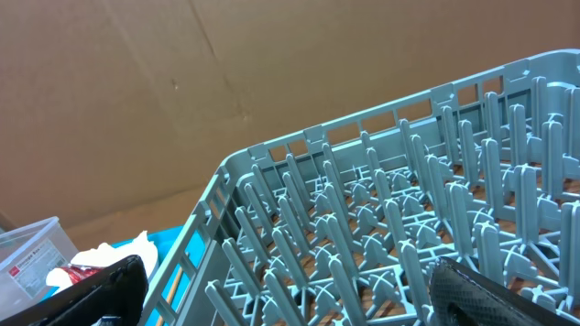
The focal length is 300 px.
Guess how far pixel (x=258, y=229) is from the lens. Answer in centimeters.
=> Approximately 44.8 cm.
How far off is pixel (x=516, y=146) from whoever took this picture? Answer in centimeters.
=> Looks like 34.6 cm.
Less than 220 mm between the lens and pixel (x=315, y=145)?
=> nope
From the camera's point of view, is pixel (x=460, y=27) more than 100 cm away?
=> nope
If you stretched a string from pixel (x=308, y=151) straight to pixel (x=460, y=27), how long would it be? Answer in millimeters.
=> Just about 346 mm.
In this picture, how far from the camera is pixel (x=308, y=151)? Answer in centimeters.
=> Approximately 47.8 cm.
